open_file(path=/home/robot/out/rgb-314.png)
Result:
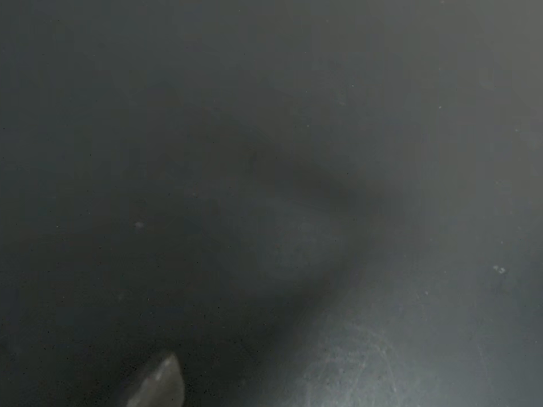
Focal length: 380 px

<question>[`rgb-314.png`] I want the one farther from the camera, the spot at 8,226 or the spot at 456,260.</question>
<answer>spot at 456,260</answer>
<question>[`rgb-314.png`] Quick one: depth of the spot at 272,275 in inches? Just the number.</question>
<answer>4.6</answer>
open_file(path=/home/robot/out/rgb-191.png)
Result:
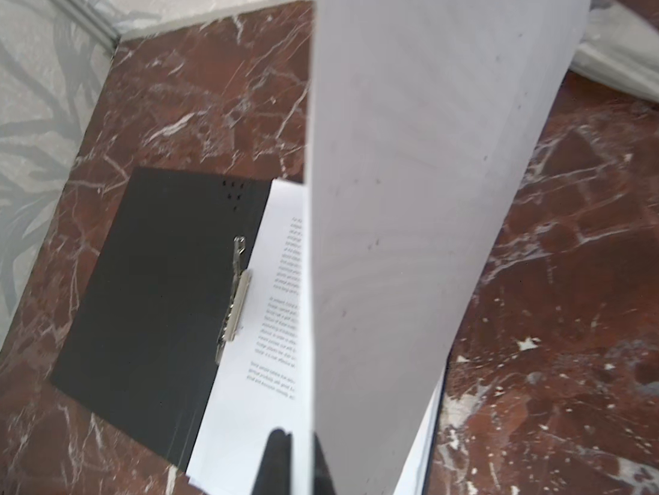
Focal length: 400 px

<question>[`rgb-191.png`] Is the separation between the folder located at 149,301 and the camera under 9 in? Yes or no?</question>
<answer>No.</answer>
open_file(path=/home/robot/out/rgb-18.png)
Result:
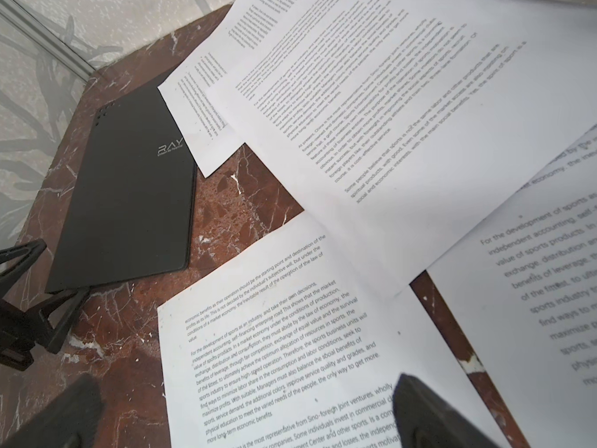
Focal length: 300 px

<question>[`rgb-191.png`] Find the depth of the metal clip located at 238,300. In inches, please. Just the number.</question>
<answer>17.3</answer>
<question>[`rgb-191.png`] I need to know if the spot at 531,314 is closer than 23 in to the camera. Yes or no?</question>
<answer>Yes.</answer>
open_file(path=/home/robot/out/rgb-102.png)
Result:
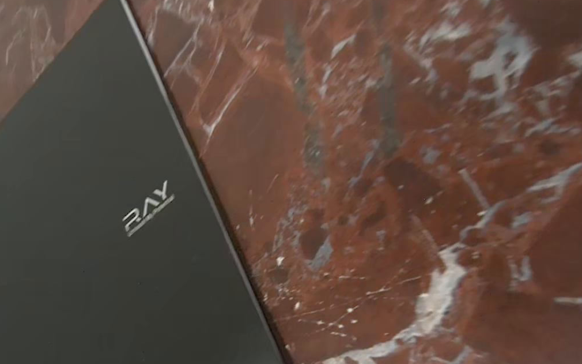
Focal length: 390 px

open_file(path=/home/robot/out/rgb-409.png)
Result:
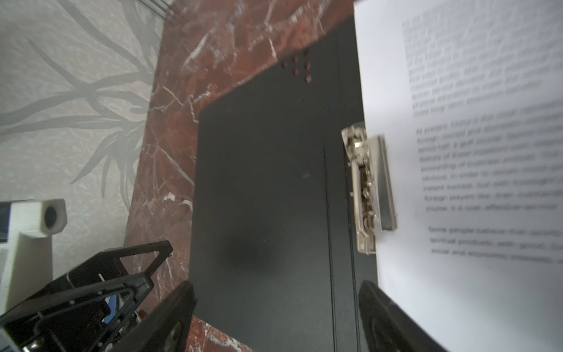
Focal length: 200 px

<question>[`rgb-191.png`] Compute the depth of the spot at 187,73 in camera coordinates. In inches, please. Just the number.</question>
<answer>24.1</answer>
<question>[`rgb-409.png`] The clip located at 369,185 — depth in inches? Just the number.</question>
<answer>6.5</answer>
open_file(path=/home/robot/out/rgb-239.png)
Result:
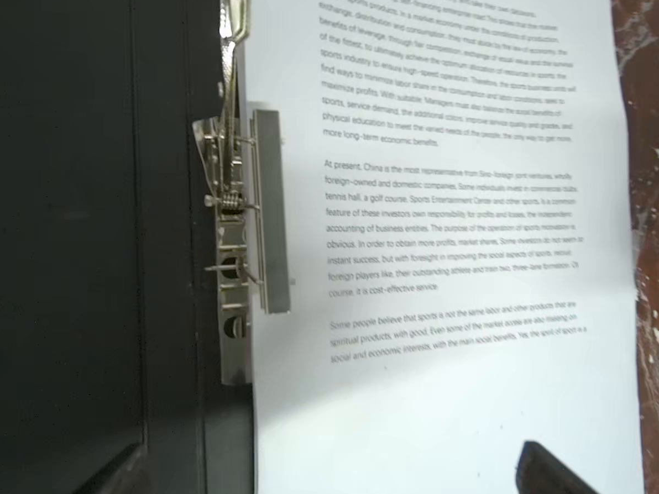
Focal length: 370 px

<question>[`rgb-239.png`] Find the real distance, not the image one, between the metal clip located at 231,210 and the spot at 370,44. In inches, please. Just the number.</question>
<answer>3.9</answer>
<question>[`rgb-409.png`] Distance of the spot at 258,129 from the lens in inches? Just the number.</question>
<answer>10.1</answer>
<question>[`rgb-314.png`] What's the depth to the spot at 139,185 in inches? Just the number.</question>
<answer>4.2</answer>
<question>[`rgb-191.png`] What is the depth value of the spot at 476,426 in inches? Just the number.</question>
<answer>13.5</answer>
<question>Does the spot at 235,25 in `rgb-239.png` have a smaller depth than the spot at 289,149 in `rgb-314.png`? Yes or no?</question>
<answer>No.</answer>
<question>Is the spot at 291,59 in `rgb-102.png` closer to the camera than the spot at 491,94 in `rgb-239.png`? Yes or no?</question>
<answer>No.</answer>
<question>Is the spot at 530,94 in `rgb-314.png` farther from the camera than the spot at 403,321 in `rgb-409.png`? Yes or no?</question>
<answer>Yes.</answer>
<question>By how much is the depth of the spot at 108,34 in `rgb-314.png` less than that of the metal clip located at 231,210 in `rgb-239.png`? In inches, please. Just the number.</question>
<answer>1.8</answer>
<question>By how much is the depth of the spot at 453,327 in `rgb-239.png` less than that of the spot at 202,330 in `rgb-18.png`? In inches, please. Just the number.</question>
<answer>2.8</answer>
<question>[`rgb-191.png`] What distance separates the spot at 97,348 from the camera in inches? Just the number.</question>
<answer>20.2</answer>
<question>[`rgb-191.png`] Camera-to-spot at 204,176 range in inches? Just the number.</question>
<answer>20.8</answer>
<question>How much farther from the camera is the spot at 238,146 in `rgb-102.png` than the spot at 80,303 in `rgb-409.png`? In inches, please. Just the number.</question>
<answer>3.7</answer>
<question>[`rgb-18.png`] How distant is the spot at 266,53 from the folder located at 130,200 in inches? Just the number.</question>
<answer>9.6</answer>
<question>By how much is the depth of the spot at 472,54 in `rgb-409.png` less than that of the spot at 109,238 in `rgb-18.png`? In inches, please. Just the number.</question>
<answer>8.5</answer>
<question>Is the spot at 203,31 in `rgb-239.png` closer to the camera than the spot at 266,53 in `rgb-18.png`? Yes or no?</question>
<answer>Yes.</answer>
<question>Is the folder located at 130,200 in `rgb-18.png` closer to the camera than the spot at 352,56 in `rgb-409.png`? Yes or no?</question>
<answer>No.</answer>
